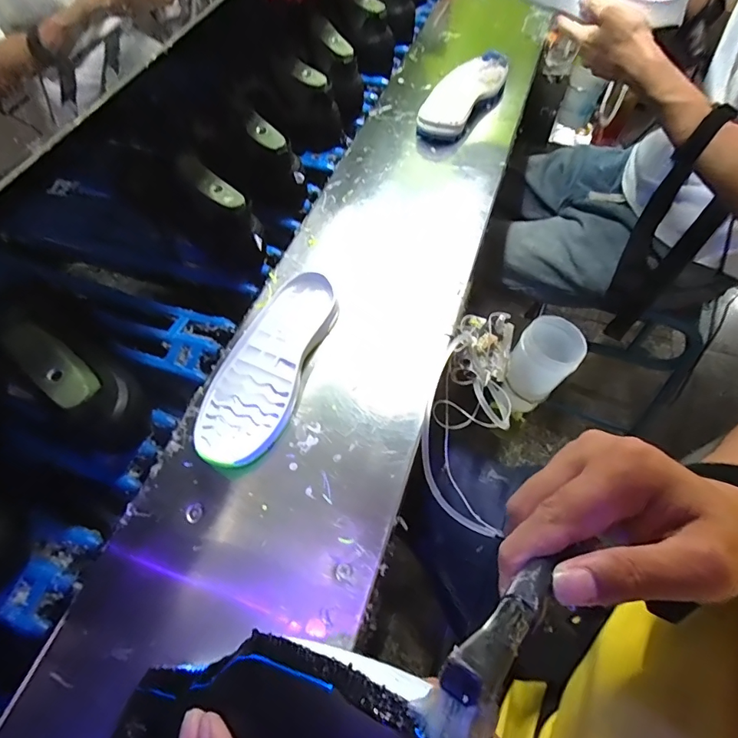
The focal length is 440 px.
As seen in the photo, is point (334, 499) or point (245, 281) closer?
point (334, 499)

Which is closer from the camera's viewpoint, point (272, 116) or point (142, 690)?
point (142, 690)

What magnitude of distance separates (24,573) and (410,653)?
0.778 m

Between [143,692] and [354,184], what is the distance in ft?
2.047

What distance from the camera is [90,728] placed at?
34.4 cm

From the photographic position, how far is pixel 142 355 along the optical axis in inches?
21.95

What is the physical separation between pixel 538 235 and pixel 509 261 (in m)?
0.069

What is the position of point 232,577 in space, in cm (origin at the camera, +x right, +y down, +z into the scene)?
(-11.9, 18.2, 38.8)

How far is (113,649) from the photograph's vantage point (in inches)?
14.49

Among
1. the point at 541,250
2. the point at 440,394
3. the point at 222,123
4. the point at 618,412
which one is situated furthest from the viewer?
the point at 618,412

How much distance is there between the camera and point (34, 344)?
42.0 centimetres

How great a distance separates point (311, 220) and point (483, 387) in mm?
325

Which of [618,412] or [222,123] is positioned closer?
[222,123]

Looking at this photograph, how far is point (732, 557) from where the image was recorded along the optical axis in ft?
0.608

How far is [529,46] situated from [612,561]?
104.8cm

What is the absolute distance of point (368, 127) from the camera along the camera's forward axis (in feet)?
2.370

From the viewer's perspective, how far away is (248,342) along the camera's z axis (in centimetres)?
50.0

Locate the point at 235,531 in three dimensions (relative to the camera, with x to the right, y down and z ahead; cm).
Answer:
(-12.2, 14.9, 40.8)

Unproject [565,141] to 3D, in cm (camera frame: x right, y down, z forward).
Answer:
(55.8, -64.6, 126.1)

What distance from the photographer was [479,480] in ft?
1.762

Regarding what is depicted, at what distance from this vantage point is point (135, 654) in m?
0.364

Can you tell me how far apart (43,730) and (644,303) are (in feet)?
2.930

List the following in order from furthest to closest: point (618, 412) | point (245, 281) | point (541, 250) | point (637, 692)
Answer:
point (618, 412), point (541, 250), point (245, 281), point (637, 692)
